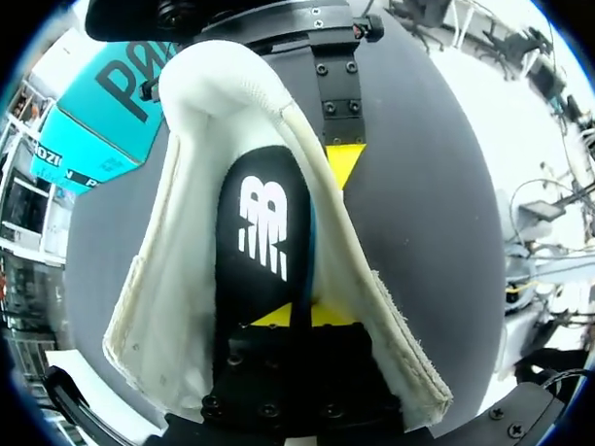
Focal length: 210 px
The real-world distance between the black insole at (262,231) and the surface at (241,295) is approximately 4.1 cm.
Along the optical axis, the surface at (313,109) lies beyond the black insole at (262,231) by 5.8 cm.
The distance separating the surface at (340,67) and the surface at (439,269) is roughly 14.4 cm.
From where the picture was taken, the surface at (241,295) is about 11.3 cm away.
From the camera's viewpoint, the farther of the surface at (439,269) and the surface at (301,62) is the surface at (301,62).
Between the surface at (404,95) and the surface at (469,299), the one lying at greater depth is the surface at (404,95).
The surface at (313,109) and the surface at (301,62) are 9.5 cm apart.
